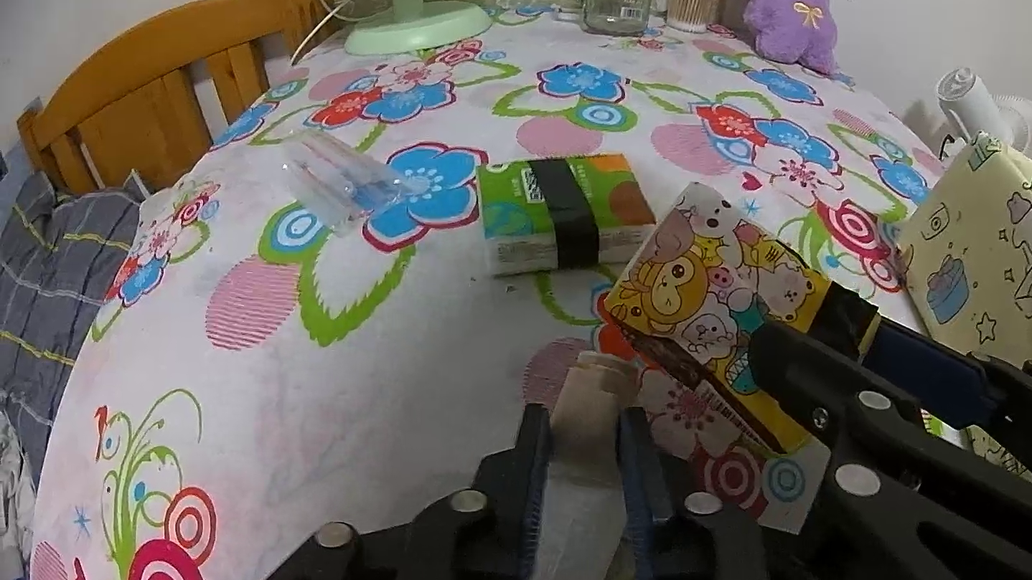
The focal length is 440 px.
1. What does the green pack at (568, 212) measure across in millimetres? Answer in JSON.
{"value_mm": 70}
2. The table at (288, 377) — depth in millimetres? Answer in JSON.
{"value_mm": 144}
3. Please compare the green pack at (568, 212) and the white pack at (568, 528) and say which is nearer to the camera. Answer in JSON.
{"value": "white pack"}
